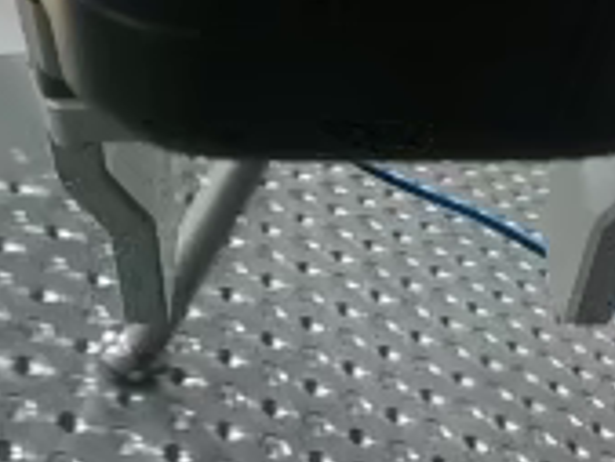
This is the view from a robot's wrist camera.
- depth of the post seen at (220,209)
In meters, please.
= 0.265
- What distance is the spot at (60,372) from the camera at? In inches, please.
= 11.2
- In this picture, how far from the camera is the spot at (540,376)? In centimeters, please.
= 39.3
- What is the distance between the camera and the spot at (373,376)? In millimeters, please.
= 347
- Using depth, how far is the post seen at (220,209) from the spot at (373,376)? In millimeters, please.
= 105
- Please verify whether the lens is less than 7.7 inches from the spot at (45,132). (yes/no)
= No.
